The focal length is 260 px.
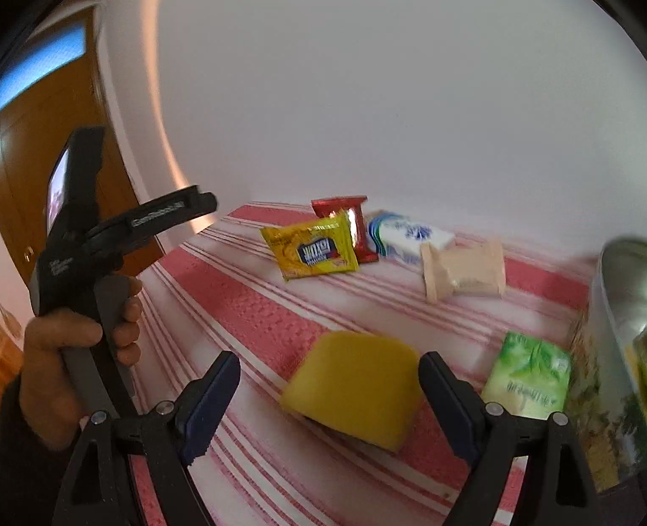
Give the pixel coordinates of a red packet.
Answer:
(355, 224)

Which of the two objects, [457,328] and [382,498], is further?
[457,328]

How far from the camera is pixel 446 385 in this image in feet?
0.268

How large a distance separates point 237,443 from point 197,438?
0.128 meters

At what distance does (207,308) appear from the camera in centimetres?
30.4

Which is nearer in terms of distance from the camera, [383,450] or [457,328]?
[383,450]

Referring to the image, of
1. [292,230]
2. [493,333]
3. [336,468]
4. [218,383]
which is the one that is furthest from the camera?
[292,230]

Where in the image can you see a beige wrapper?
[464, 271]

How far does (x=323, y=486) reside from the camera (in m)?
0.122

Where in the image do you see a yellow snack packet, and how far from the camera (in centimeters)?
(312, 250), 27.8 centimeters

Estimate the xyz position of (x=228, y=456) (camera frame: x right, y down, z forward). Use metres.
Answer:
(-0.073, 0.144, 0.146)

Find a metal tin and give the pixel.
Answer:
[629,313]

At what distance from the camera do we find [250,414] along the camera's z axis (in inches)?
6.95

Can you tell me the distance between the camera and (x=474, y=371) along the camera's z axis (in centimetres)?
16.4

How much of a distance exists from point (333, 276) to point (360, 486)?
0.732 feet

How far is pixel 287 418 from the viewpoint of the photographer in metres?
0.169

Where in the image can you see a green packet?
[527,377]

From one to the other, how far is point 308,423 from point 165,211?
181 mm

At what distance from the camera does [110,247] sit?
4.88 inches

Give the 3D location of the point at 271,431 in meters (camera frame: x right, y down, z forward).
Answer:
(-0.039, 0.125, 0.162)

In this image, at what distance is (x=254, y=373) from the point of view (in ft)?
0.693

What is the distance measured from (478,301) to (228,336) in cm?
25.9

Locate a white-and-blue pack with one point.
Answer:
[405,237]
